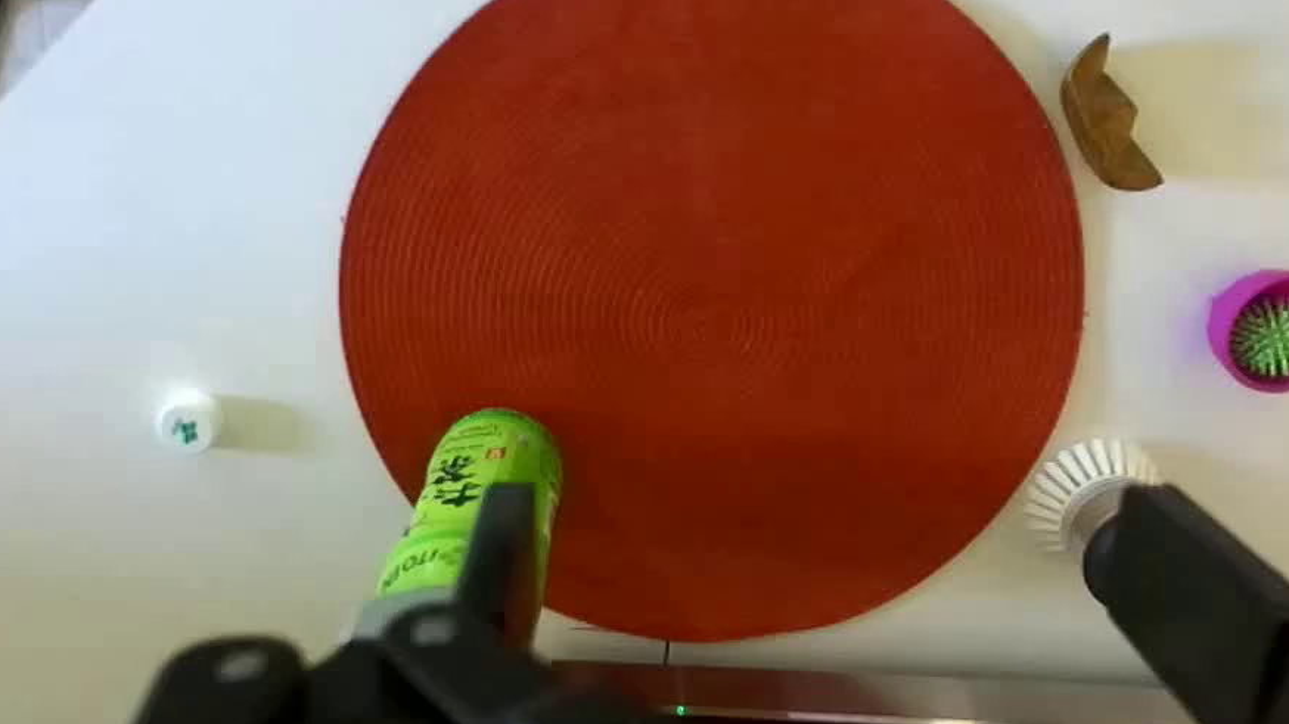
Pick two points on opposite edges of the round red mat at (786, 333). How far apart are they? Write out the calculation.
True size ≈ 37.3 cm
Edges: (429, 58), (1005, 502)
Size in the image = √((1005 − 429)² + (502 − 58)²) = 727 px
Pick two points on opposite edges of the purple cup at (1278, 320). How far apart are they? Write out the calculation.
True size ≈ 5.9 cm
Edges: (1278, 270), (1278, 392)
Size in the image = 392 − 270 = 122 px
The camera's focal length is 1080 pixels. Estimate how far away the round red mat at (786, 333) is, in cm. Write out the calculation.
Depth = focal length × true size ÷ size in the image = 1080 × 37.3 ÷ 727 = 55.4 cm
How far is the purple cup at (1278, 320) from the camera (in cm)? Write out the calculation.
Depth = focal length × true size ÷ size in the image = 1080 × 5.9 ÷ 122 = 52.2 cm
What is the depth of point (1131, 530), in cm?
15.4
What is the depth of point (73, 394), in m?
0.572
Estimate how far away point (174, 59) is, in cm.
51.2
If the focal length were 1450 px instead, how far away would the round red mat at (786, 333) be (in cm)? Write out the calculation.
Depth = focal length × true size ÷ size in the image = 1450 × 37.3 ÷ 727 = 74.4 cm
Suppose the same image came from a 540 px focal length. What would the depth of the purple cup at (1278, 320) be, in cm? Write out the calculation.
Depth = focal length × true size ÷ size in the image = 540 × 5.9 ÷ 122 = 26.1 cm
